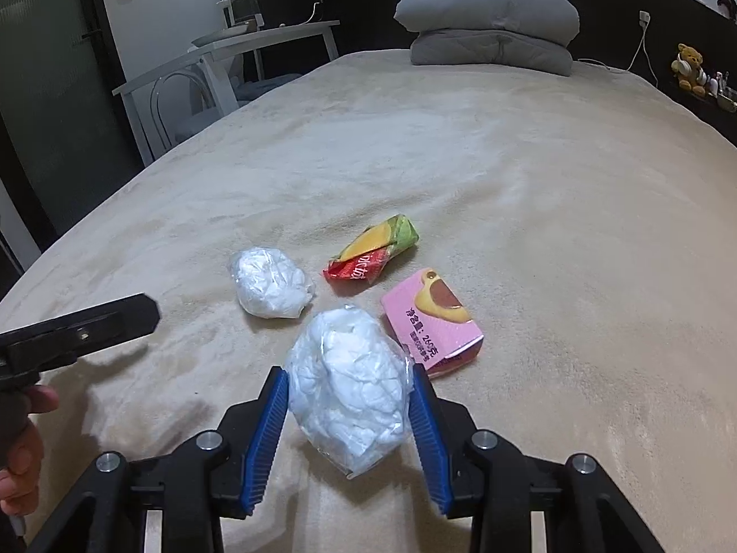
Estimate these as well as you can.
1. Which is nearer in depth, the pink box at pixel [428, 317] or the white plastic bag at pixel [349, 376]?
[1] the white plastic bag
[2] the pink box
[1]
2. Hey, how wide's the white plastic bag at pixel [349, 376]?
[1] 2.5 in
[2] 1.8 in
[2]
